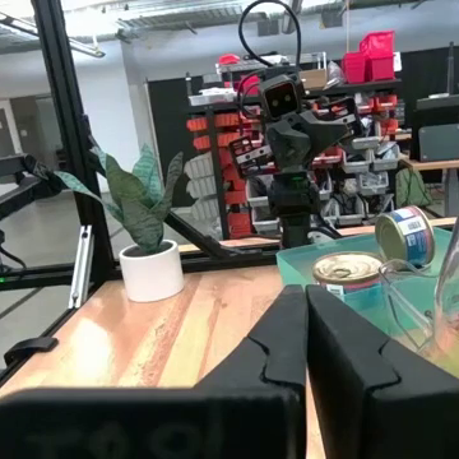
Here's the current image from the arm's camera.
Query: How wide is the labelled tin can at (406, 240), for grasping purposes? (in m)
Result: 0.071 m
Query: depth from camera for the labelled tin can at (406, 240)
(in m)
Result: Depth: 0.495 m.
